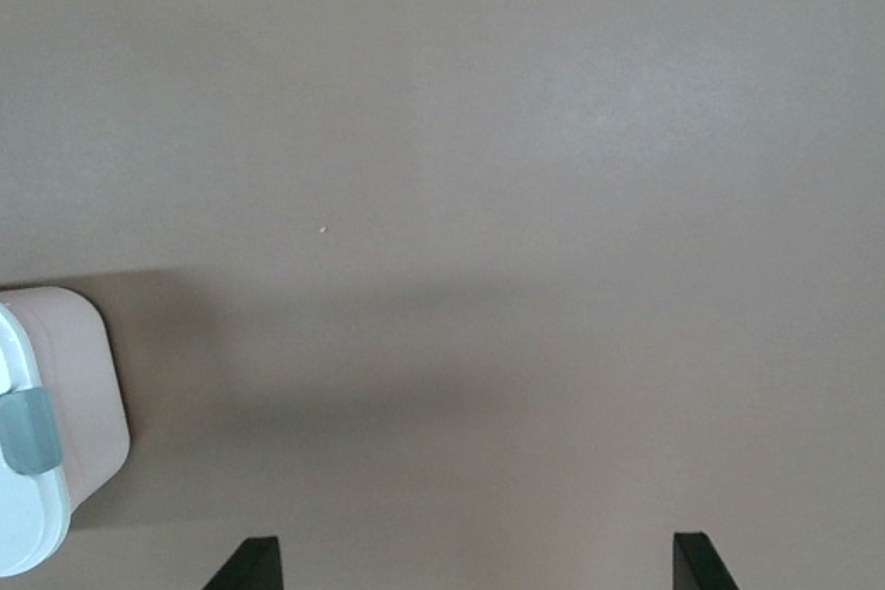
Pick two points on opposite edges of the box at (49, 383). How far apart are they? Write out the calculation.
True size ≈ 22.2 cm
Edges: (49, 288), (49, 554)
Apparent size = 554 - 288 = 266 px
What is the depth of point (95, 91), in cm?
59.5
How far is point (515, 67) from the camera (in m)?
0.58
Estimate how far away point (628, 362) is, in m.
0.63
